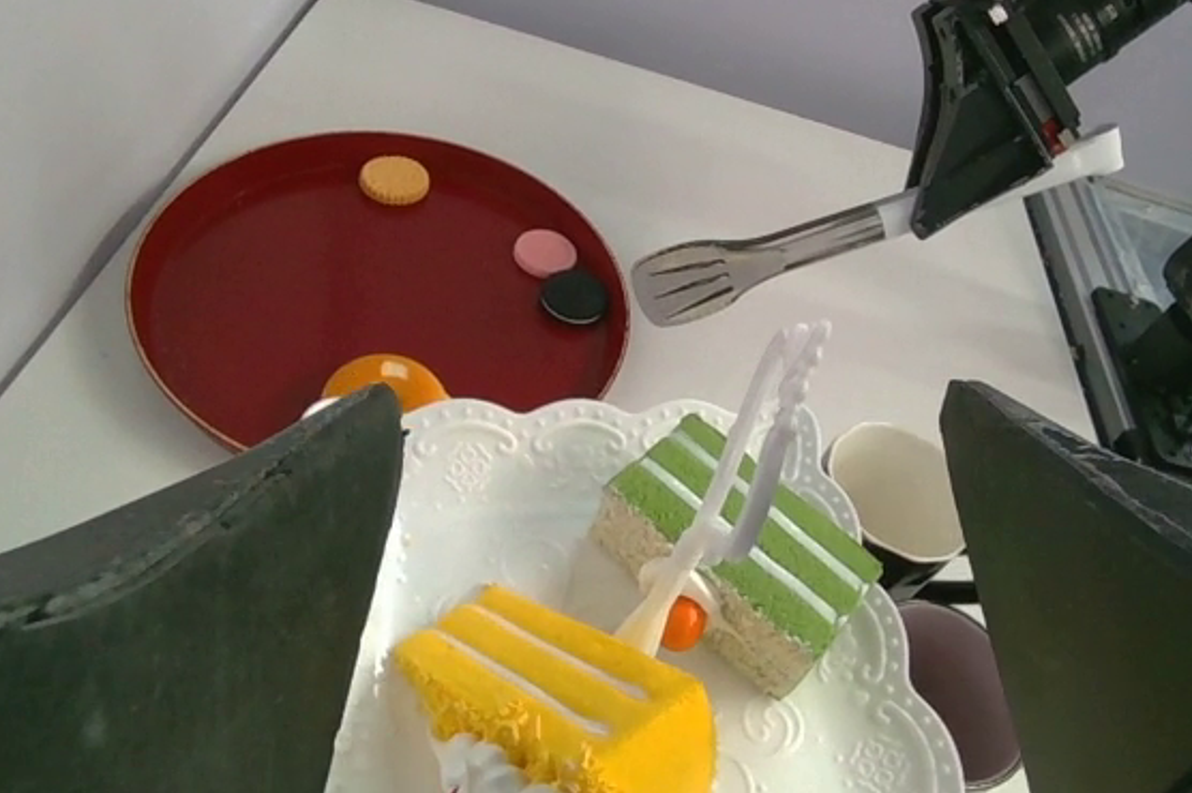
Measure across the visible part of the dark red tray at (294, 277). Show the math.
Physical span ≈ 30.2 cm
Edge pixels: (130, 310), (608, 249)
Span in pixels = √((608 − 130)² + (310 − 249)²) = 482 px
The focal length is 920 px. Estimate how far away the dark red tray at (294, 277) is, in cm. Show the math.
Distance from the camera = focal length × physical span ÷ span in pixels = 920 × 30.2 ÷ 482 = 57.6 cm
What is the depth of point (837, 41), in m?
0.927
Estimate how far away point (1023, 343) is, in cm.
77.0
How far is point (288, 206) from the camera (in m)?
0.630
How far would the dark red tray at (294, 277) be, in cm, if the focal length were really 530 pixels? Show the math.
Distance from the camera = focal length × physical span ÷ span in pixels = 530 × 30.2 ÷ 482 = 33.2 cm
